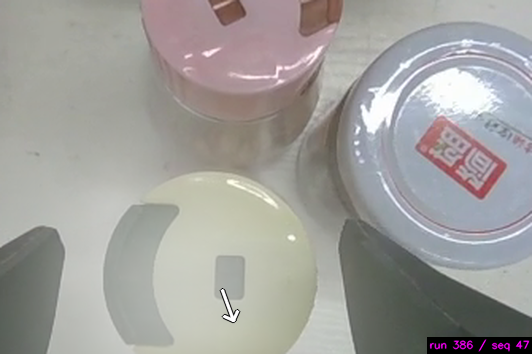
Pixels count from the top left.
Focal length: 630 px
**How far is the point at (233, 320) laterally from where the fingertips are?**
right 0.3 inches

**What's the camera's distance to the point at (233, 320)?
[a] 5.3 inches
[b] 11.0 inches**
a

